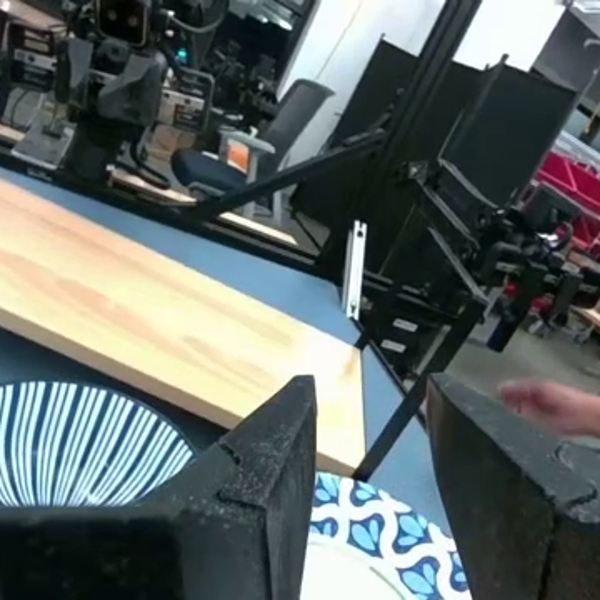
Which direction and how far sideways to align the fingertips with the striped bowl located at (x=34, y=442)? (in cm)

14.8 to the left

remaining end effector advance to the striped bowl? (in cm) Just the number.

12.1

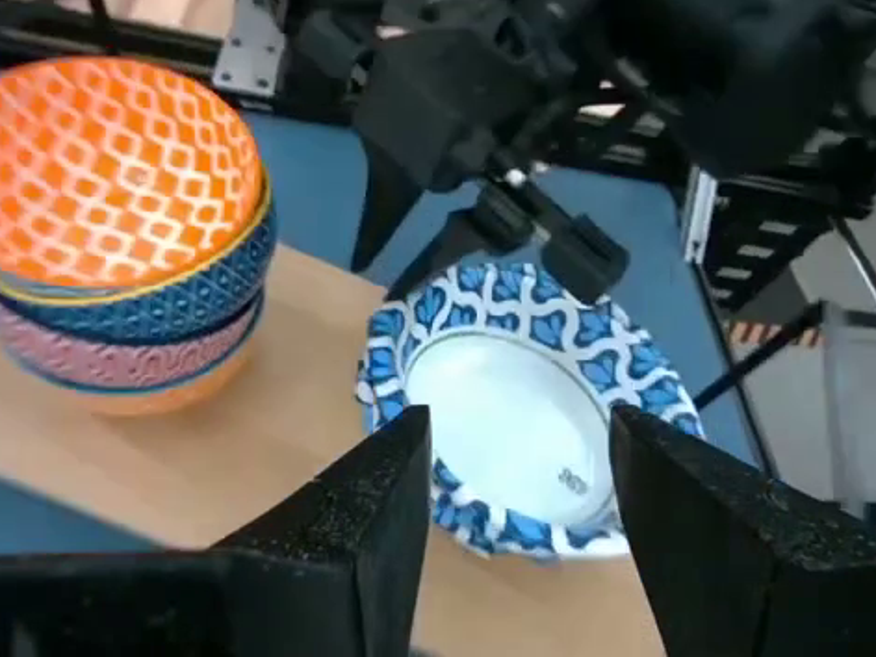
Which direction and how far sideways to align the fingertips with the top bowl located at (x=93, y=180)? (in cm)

15.6 to the left

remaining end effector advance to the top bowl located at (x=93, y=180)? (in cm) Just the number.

14.1

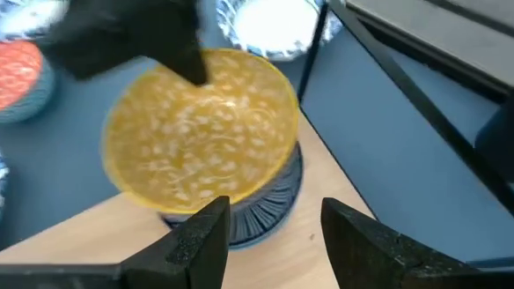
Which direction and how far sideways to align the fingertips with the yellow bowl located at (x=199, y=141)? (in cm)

5.0 to the left

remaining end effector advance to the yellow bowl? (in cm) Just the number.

11.4

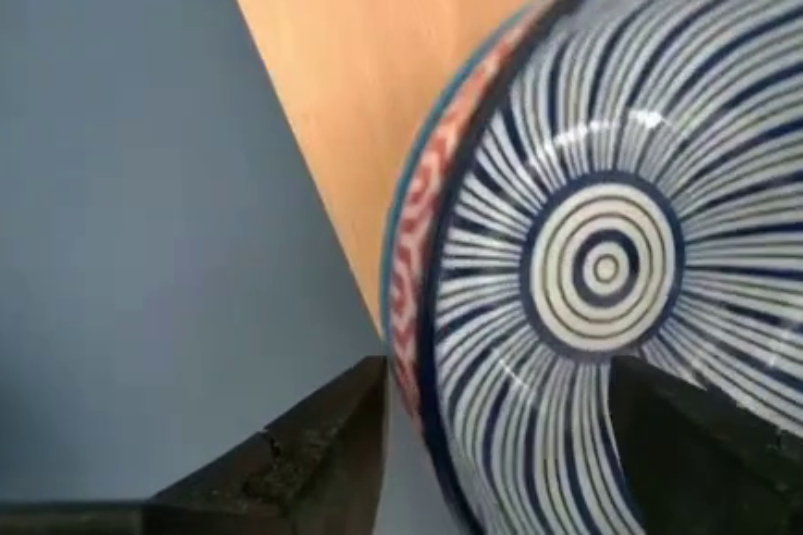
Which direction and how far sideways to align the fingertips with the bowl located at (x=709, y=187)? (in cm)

5.0 to the right

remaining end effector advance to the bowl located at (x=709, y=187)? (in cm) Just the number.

3.9

